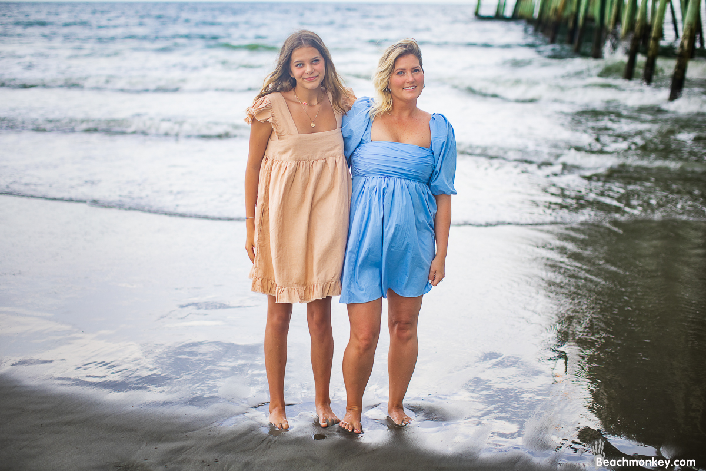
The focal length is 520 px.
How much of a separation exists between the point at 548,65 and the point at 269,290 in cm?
1594

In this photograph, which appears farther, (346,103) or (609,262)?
(609,262)

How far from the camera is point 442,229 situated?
2.44 meters

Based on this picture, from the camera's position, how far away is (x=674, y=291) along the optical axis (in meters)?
3.81

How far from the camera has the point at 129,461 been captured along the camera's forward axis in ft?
6.88

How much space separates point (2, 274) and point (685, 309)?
15.7ft

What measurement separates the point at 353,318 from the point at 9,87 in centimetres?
1395

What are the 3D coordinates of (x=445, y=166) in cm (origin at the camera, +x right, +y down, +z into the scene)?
(42, -32, 238)

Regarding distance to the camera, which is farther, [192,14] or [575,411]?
[192,14]

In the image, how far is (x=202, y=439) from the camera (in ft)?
7.46

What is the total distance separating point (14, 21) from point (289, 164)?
2993cm

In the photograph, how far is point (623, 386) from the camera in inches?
107

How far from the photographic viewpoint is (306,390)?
274 centimetres

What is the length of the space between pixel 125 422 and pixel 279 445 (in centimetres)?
72

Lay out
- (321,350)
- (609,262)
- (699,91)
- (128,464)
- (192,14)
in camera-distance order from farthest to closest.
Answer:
(192,14)
(699,91)
(609,262)
(321,350)
(128,464)

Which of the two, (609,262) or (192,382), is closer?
(192,382)

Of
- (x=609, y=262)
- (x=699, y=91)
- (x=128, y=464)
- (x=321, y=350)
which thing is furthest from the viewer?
(x=699, y=91)

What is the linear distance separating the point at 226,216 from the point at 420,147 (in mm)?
3393

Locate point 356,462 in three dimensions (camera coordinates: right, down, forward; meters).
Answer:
(0.01, 0.96, 2.19)

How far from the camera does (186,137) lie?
884 centimetres

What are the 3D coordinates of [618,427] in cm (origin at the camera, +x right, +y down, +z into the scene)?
(123, 89, 241)

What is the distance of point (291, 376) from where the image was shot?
2840mm

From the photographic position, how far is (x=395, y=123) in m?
2.42
